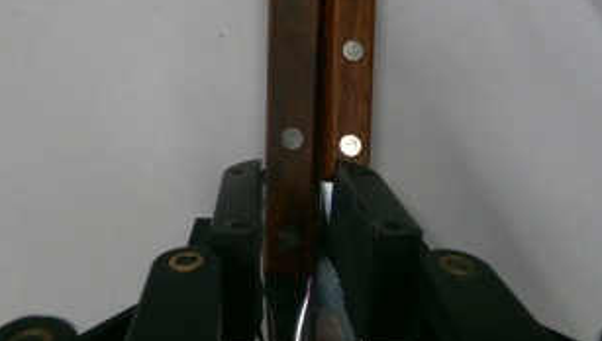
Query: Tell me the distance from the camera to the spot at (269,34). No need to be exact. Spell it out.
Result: Eleven centimetres
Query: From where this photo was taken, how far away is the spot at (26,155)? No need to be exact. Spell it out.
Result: Twelve centimetres
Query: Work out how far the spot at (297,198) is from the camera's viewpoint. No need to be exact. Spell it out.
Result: Ten centimetres
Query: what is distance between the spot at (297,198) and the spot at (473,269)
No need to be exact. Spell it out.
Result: Four centimetres
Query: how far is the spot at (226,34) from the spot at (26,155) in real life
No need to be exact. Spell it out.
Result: Seven centimetres
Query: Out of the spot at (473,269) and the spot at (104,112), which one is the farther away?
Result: The spot at (104,112)
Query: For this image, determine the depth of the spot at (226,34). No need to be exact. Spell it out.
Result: Thirteen centimetres
